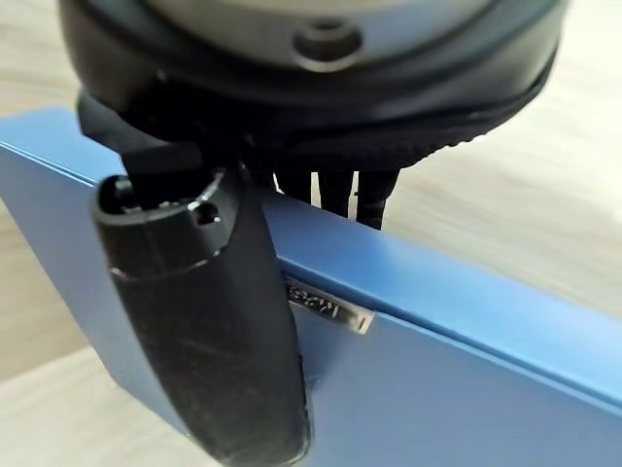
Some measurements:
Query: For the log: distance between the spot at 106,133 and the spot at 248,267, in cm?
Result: 3.6
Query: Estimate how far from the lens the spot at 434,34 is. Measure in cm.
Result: 4.3
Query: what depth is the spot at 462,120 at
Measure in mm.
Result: 63
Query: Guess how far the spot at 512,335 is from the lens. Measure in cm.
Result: 7.7
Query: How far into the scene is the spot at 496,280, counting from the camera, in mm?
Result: 92
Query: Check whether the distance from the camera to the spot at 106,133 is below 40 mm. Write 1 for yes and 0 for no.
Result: 0
